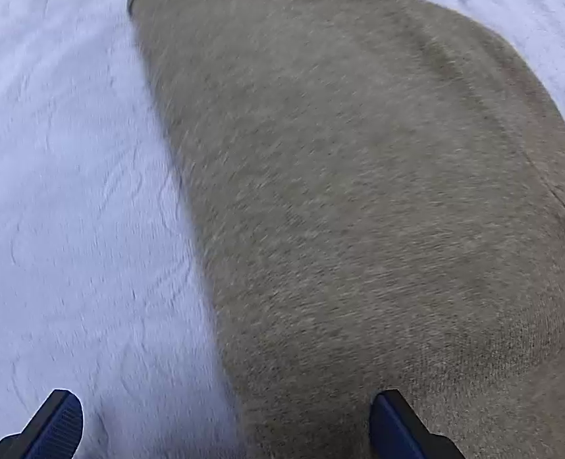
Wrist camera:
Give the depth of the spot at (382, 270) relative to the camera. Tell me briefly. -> Roughly 118 mm from the viewpoint.
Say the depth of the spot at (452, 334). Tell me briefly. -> About 116 mm from the camera.
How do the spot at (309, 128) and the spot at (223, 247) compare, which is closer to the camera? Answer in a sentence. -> Pretty sure it's the spot at (223, 247).
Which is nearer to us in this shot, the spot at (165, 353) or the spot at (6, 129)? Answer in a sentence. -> That's the spot at (165, 353).
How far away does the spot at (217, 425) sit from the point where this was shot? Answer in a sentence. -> It's 123 mm away.
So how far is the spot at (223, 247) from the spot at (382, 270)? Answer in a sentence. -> The distance is about 47 mm.
